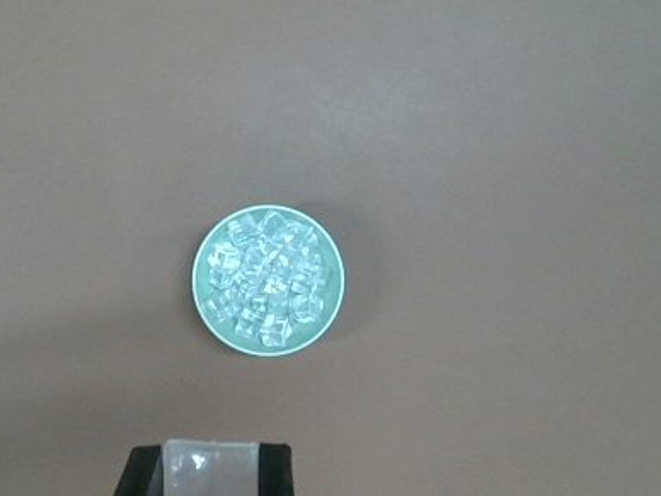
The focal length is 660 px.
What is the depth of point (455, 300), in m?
0.63
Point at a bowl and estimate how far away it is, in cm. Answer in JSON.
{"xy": [203, 278], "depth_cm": 59.6}
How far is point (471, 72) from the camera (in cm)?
61.3
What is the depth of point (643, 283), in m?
0.62
